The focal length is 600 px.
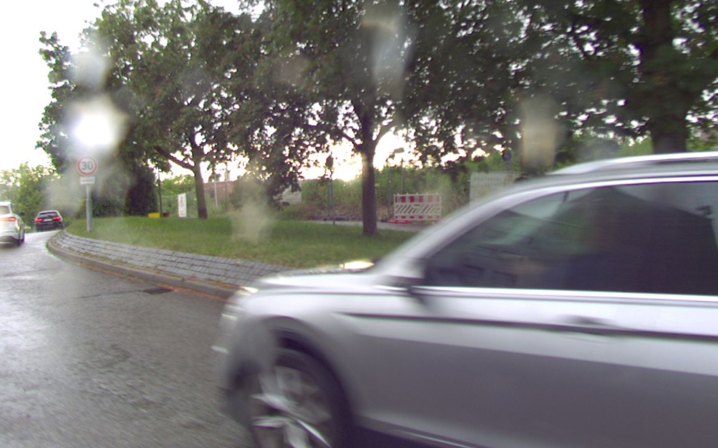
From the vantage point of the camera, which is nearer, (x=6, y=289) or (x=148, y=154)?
(x=6, y=289)

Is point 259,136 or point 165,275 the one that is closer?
point 165,275

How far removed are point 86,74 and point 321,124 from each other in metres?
9.61

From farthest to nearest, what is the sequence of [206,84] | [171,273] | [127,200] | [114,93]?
[127,200], [114,93], [206,84], [171,273]

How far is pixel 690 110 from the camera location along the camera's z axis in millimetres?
5964

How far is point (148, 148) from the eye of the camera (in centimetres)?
2227

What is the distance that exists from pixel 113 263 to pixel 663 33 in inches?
406

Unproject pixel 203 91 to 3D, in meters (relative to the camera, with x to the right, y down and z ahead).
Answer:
(-4.64, -3.85, 17.30)

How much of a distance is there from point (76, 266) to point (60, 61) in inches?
404

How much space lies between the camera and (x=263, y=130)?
1358cm

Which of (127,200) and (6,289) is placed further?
(127,200)

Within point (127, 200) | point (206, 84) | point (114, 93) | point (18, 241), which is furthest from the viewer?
point (127, 200)

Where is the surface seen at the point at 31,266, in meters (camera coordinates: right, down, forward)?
(-7.56, 0.96, 13.28)

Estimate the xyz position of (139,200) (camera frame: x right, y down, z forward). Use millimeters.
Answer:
(-12642, -1286, 33341)

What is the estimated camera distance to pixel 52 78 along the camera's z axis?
62.5ft

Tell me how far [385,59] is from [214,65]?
34.9 feet

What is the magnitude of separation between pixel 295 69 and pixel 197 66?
2878mm

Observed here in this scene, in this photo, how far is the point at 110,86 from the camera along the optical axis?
19.4 metres

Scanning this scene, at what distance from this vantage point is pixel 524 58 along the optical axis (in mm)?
8900

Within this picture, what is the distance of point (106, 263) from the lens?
11.9 meters

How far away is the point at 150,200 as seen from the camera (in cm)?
3375

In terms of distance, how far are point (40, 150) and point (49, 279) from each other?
2093 cm

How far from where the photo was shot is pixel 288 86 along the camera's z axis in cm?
1299
